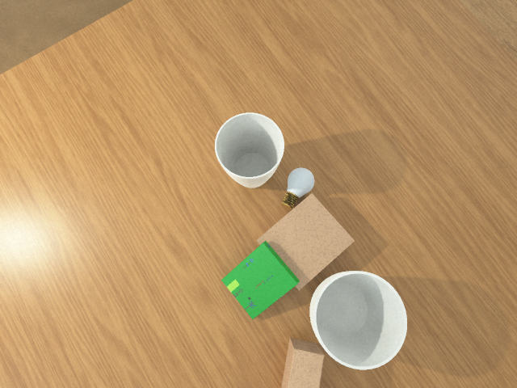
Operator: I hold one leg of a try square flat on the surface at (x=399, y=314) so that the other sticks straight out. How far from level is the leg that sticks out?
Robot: ~1 deg
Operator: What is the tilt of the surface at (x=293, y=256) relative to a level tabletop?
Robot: ~0 deg
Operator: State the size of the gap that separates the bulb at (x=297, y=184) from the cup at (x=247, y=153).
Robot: ~0.8 in
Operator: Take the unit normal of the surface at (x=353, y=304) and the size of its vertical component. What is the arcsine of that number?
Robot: ~90 deg
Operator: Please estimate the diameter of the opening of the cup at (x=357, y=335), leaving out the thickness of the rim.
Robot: ~3.4 in
